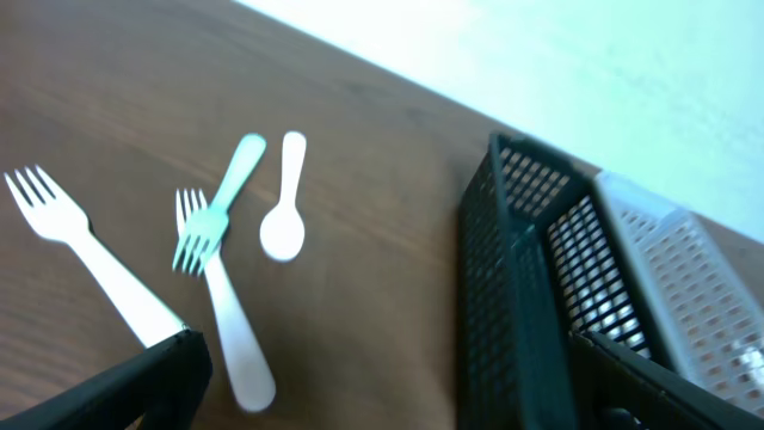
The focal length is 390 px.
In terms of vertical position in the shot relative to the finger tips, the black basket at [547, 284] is further up.
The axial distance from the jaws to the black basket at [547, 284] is 25 cm.
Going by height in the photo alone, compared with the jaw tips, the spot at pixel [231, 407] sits lower.
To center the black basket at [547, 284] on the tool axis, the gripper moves 16 cm right and 16 cm down.
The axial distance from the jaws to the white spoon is 20 cm.
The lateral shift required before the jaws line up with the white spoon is 8 cm left.
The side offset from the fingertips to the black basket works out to 16 cm right.
